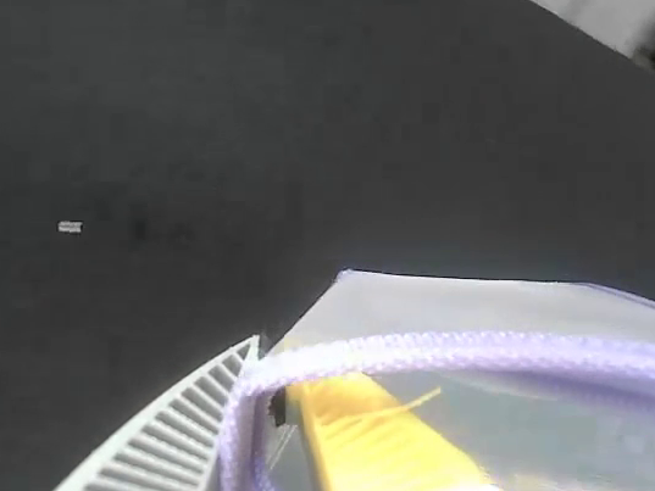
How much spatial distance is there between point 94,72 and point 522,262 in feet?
0.893

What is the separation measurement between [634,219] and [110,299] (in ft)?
0.998

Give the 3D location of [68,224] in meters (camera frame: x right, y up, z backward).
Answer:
(-0.140, 0.011, -0.304)

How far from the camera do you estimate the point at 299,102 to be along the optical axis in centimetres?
33.6

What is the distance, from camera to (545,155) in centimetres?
33.7

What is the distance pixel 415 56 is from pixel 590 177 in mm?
132

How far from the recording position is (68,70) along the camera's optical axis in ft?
1.076

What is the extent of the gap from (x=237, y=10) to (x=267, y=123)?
7.8cm

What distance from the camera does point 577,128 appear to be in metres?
0.343

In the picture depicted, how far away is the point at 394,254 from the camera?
311 mm

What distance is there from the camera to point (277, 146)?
0.327 m

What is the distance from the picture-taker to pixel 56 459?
270 mm

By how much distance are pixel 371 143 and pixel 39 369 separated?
0.217m

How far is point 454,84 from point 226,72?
0.461ft

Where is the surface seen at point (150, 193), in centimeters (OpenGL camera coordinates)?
(-9.9, 2.9, -31.4)

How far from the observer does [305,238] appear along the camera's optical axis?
1.022ft

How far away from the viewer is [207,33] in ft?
1.127

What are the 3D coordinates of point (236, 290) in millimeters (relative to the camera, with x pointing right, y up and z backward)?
(-50, -25, -301)
